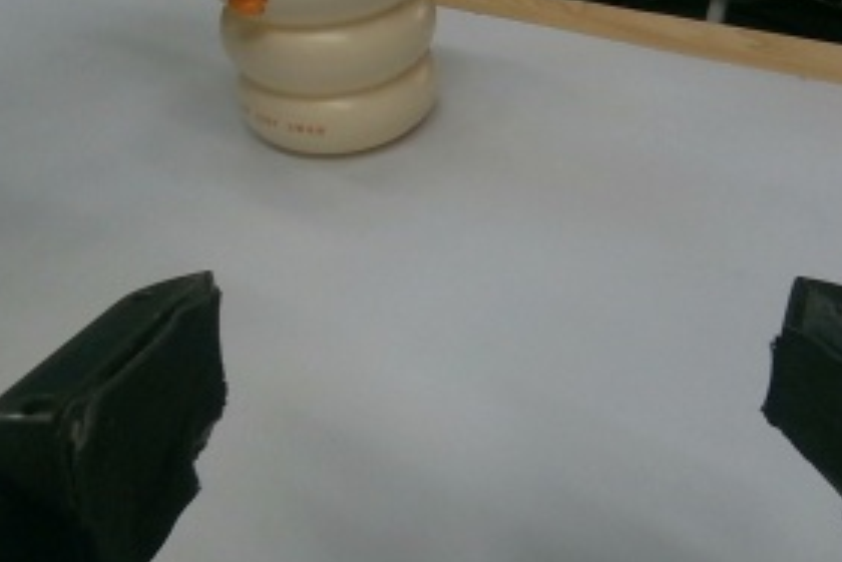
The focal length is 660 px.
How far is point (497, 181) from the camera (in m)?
0.298
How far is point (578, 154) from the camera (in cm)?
31.0
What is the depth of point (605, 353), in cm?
22.5
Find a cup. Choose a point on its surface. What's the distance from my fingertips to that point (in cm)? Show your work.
Where the fingertips would meet: at (480, 311), depth ≈ 11.2 cm
Cup: at (329, 40), depth ≈ 27.4 cm
Ahead = object depth - fingertip depth = 27.4 - 11.2 = 16.2 cm
Right of the fingertips ≈ -5.0 cm
Down from the fingertips ≈ -10.4 cm
Total distance = sqrt(ahead^2 + right^2 + down^2) = sqrt(16.2^2 + (-5.0)^2 + (-10.4)^2) = 19.9 cm
